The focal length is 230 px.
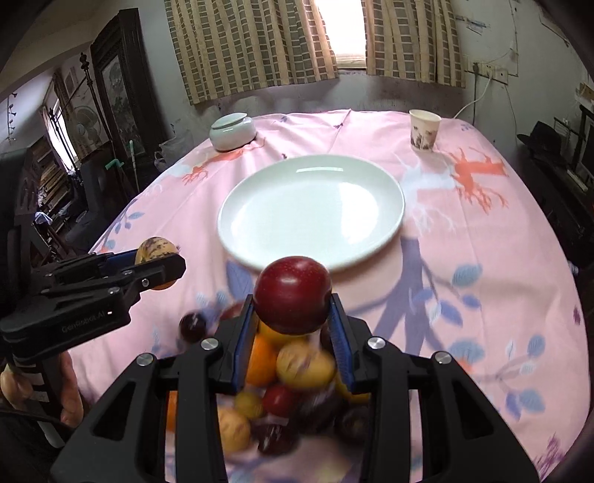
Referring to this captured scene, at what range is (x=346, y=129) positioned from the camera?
1.758 ft

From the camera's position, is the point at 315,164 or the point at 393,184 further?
the point at 315,164

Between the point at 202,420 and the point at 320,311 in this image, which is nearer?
the point at 202,420

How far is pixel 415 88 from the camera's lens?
81.0 centimetres

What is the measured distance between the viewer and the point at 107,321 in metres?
0.079

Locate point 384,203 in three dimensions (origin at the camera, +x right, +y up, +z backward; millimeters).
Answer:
(123, 54, -294)

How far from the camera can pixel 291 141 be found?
1.773 ft

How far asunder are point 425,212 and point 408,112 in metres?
0.975

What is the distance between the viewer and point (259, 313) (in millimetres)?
112

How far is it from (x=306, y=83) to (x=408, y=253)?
1136 mm

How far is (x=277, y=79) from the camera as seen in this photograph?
0.889 meters

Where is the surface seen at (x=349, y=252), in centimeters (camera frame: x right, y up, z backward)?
(6.3, -1.1, -25.5)

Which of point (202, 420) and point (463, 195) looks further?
point (463, 195)

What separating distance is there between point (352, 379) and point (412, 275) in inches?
7.75

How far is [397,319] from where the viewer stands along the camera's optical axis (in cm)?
19.5

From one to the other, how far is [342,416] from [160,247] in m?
0.185

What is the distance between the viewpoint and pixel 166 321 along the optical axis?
9.29 inches

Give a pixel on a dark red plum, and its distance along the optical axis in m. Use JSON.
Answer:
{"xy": [293, 295], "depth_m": 0.107}
